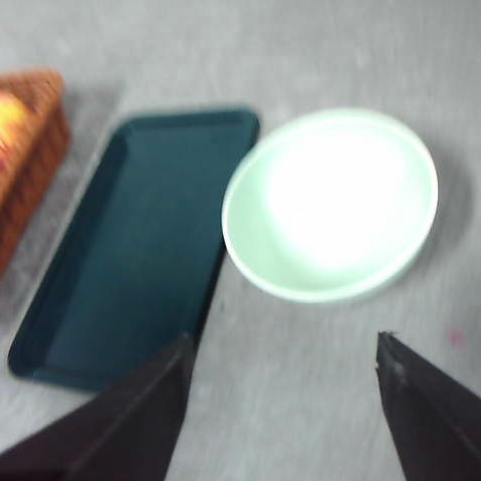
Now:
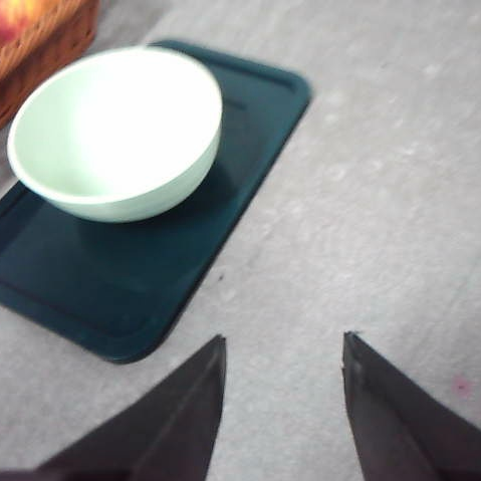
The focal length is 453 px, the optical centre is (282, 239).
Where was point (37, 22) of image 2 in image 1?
[16, 147]
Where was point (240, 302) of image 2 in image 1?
[244, 325]
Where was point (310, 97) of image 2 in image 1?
[261, 123]
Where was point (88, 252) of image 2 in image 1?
[111, 322]
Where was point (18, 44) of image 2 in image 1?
[7, 171]
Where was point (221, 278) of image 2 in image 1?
[222, 308]
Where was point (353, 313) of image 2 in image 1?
[343, 303]
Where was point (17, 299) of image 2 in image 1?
[65, 380]
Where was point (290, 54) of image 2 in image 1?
[235, 90]
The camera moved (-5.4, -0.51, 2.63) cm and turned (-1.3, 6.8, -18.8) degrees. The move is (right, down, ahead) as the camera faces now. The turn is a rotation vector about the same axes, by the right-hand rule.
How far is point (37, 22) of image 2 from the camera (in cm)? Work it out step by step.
Match in image 1: (16, 147)
Lens distortion: small
With the camera's turn undone = (16, 147) rotated by (1.3, -6.8, 18.8) degrees = (-12, 32)
Disparity in x = -12 - 37 = -49 px
Pixels from centre = -12 - 282 = -294 px
Depth = (focal length * move right - pixels from centre * move ahead) / disparity = (453 * (-5.4) - (-294) * 2.63) / (-49) = (-2446.2 - (-773.22)) / (-49) = -1672.98 / (-49) = 34.1 cm
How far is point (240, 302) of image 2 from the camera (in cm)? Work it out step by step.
Match in image 1: (244, 325)
Lens distortion: small
With the camera's turn undone = (244, 325) rotated by (1.3, -6.8, 18.8) degrees = (166, 290)
Disparity in x = 166 - 240 = -74 px
Pixels from centre = 166 - 282 = -116 px
Depth = (focal length * move right - pixels from centre * move ahead) / disparity = (453 * (-5.4) - (-116) * 2.63) / (-74) = (-2446.2 - (-305.08)) / (-74) = -2141.12 / (-74) = 28.9 cm
